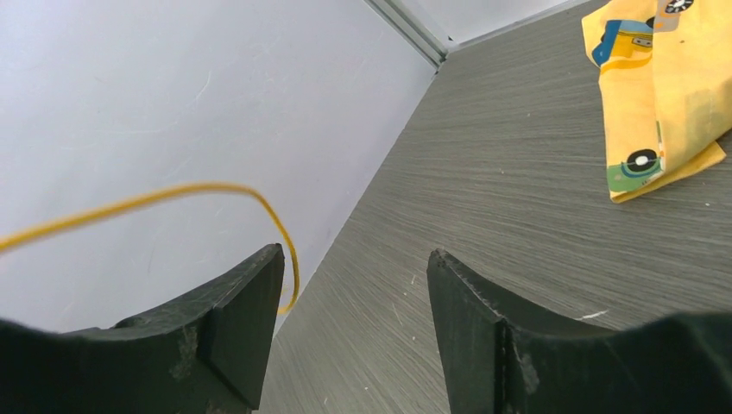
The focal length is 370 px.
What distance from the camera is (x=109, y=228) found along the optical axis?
576 millimetres

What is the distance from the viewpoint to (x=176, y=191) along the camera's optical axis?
1.979 feet

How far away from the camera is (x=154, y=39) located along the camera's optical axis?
557 mm

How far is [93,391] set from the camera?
0.163 feet

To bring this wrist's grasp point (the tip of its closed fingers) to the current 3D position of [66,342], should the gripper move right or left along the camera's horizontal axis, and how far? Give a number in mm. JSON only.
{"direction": "left", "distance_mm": 32}

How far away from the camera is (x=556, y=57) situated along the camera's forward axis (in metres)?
0.407

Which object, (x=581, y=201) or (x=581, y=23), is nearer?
(x=581, y=201)

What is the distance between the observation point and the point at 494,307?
86 millimetres

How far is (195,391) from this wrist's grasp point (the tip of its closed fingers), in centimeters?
8.4

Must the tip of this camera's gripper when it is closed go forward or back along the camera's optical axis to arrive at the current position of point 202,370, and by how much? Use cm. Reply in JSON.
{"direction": "back", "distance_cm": 7.4}

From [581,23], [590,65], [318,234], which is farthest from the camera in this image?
[318,234]

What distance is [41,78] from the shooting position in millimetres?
515

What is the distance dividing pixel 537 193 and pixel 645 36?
0.153 metres

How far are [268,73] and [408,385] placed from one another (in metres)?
0.526

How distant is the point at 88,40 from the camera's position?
0.527 m

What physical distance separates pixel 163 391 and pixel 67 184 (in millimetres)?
634

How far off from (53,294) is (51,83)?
31.2 centimetres

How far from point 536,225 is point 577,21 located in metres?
0.264

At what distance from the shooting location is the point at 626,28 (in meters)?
0.317

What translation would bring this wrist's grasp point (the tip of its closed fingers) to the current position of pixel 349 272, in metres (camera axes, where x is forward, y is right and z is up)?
(0.379, -0.014, -0.067)

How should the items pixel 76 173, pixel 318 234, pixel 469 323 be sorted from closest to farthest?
1. pixel 469 323
2. pixel 76 173
3. pixel 318 234

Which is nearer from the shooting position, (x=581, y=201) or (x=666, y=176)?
(x=666, y=176)

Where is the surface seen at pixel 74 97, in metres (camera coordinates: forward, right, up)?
(0.533, -0.414, 0.165)

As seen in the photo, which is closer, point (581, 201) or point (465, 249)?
point (581, 201)

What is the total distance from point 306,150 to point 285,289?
0.841 feet

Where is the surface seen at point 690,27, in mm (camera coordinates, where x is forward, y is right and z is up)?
(277, 247, 138)

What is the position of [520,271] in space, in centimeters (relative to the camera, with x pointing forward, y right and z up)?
(30.0, 12.8, -4.8)
